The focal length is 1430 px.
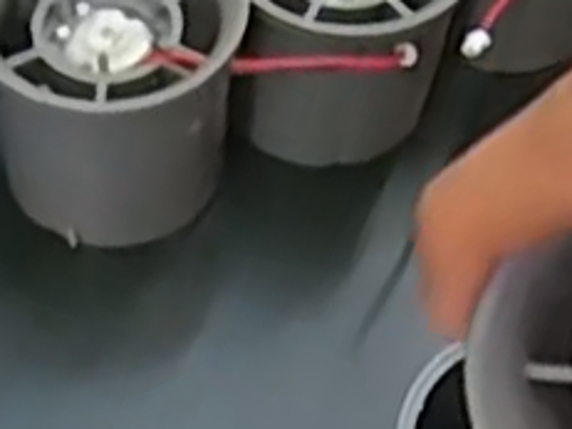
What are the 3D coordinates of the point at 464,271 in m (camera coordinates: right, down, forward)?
(0.023, 0.008, 0.194)

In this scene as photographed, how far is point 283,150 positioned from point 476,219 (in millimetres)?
152

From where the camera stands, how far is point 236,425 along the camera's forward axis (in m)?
0.294

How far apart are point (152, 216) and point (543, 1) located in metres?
0.105

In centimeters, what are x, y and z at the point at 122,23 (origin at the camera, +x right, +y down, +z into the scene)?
(-3.4, -4.0, 30.0)

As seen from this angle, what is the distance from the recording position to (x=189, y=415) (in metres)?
0.293

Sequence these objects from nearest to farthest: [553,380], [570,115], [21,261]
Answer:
[570,115] < [553,380] < [21,261]

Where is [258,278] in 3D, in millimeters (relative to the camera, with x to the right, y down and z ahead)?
(-6, 14, 319)

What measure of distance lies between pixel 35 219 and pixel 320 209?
6.5 cm

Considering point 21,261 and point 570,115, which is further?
point 21,261

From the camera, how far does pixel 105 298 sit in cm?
30.8

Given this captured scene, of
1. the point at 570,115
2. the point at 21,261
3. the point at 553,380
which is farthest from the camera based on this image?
the point at 21,261

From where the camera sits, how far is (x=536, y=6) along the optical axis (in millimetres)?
343

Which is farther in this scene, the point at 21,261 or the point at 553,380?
the point at 21,261

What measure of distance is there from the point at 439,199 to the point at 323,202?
0.451 feet

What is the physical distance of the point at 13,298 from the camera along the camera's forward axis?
0.302 m

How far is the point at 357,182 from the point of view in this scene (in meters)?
0.336

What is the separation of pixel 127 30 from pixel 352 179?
0.223ft

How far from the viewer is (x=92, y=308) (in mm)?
305

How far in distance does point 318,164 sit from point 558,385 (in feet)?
0.453

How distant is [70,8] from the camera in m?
0.298

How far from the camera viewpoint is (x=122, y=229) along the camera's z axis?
31.5cm

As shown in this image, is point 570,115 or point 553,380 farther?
point 553,380
